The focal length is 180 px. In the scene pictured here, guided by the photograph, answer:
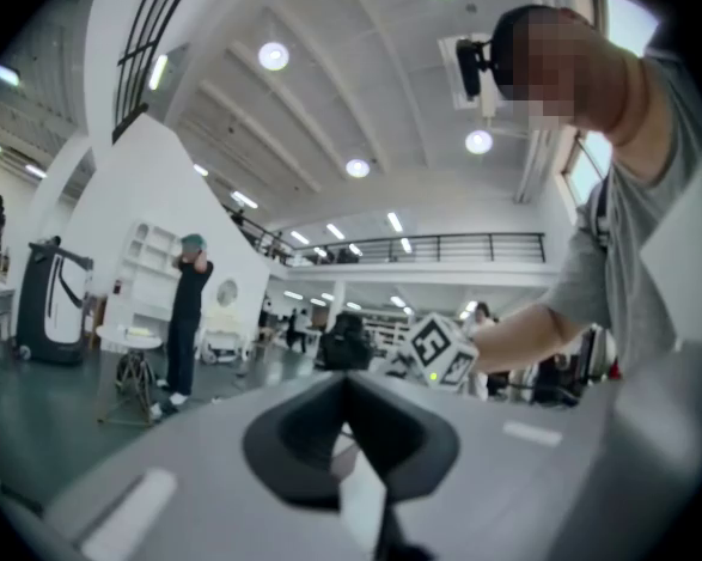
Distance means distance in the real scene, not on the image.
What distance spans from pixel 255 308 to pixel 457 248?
488.4cm

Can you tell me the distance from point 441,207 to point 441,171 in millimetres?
1301

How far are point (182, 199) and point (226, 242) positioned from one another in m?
1.135

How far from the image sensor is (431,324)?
24.4 centimetres

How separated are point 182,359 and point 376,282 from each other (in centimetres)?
421.7

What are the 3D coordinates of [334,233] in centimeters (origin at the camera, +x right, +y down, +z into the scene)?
(-81.4, -230.6, 868.1)

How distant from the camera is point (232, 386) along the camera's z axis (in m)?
1.806

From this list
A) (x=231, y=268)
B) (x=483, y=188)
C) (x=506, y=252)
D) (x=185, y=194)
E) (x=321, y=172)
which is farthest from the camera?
(x=321, y=172)

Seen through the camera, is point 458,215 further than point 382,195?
No

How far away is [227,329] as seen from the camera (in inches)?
107.83

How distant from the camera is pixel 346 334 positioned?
4.458ft

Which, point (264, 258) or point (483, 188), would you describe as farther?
point (264, 258)

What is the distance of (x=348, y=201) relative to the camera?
6032mm

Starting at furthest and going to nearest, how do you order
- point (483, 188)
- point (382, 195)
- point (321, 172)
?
point (321, 172)
point (382, 195)
point (483, 188)

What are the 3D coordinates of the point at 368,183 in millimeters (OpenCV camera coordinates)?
(639, -3343, 5781)

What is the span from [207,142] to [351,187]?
17.892ft

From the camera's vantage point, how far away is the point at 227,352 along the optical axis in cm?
275.9

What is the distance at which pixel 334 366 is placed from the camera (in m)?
1.399

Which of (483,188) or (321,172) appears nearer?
(483,188)

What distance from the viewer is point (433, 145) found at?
4.077m

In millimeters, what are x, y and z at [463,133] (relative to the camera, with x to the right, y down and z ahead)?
(2918, -3768, 3463)

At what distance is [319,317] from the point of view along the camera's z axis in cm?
812.4

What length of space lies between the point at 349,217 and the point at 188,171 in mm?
5837
